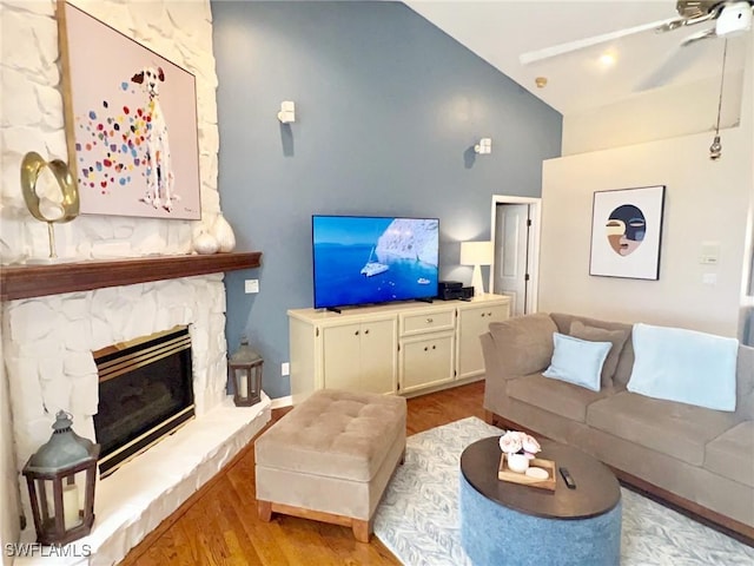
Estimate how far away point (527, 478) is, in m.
1.823
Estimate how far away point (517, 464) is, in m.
1.866
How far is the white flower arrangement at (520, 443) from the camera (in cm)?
190.0
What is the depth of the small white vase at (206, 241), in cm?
280.5
